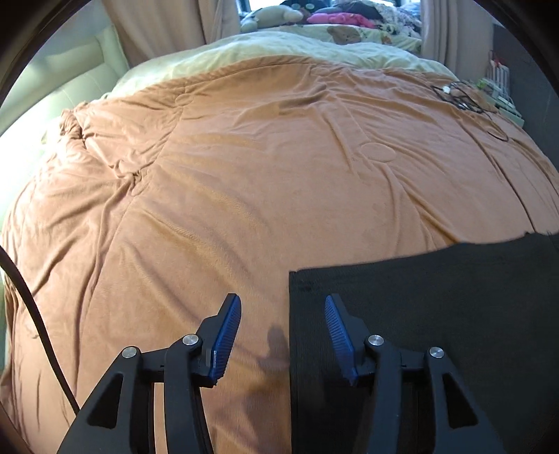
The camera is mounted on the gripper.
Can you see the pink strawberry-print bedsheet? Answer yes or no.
no
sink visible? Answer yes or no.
no
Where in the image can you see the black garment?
(436, 314)
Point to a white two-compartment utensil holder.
no white two-compartment utensil holder visible
